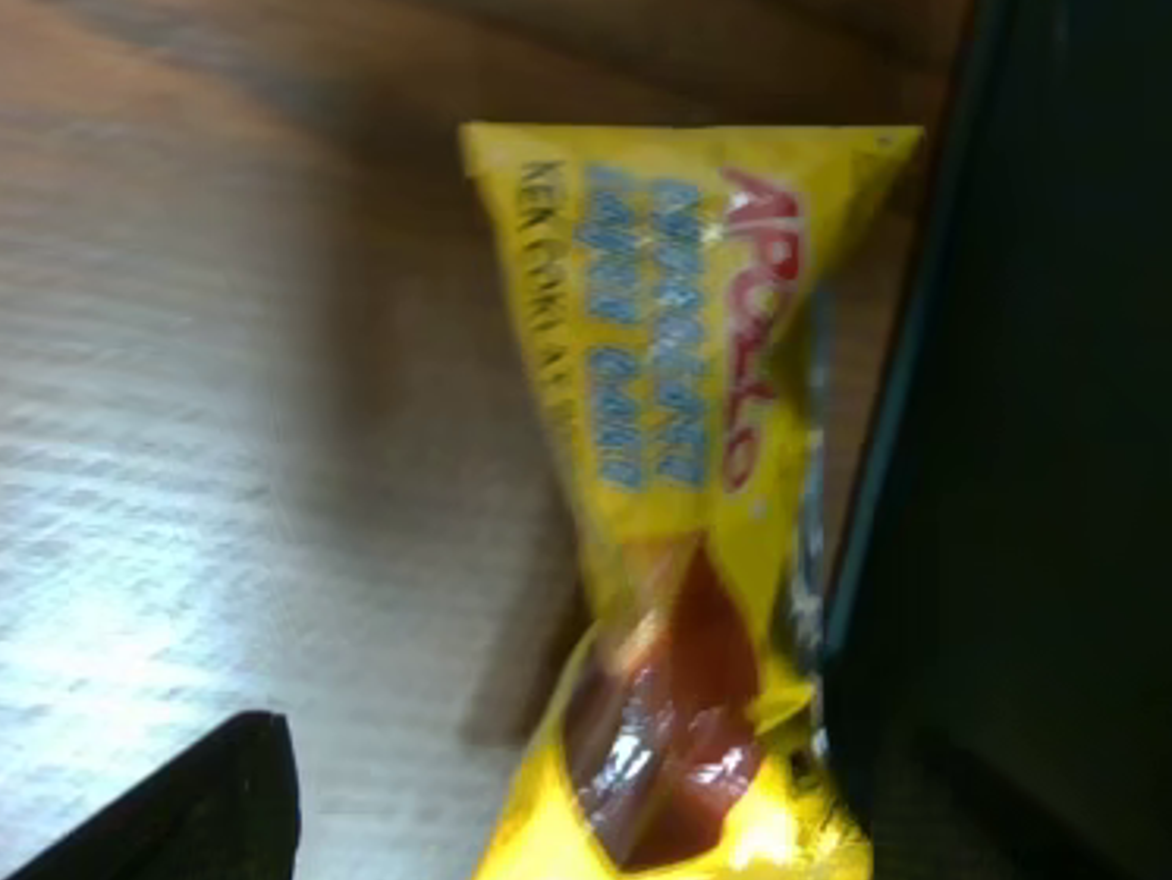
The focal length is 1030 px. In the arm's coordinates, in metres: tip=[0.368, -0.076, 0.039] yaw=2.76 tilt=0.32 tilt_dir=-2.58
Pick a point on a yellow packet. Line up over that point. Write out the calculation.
Yellow packet: pixel (680, 856)
Where the gripper would land: (505, 578)
Gap right in the image ≈ 0.019 m
Gap up in the image ≈ -0.028 m
Image right, in the arm's axes = (cos(yaw), sin(yaw)) = (cos(2.76), sin(2.76)) = (-0.928, 0.372)
Image up, in the arm's axes = (-sin(yaw), cos(yaw)) = (-0.372, -0.928)
Move = gap right * image right + gap up * image up = 0.019 * (-0.928, 0.372) + (-0.028) * (-0.372, -0.928) = (-0.007, 0.033) m
Target = tip + move = (0.368, -0.076) + (-0.007, 0.033) = (0.361, -0.043) m
Distance to move = sqrt((-0.007)^2 + 0.033^2) = 0.034 m
Lined up to begin with (within 0.02 m)? 0.034 >= 0.02, so no
